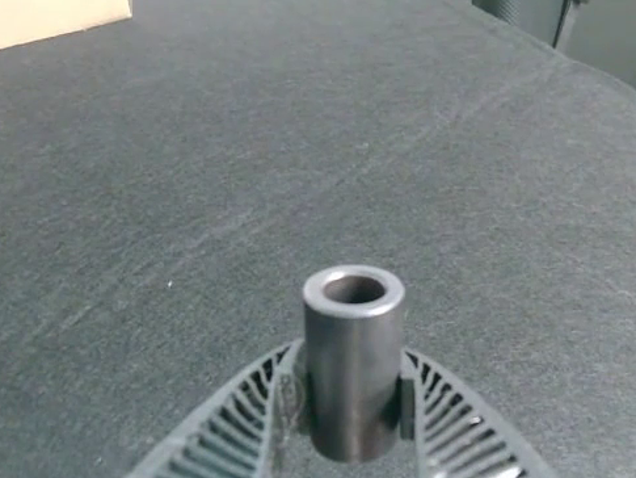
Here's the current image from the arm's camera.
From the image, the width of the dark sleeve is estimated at 1.9 cm.
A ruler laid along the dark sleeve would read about 4.1 cm.
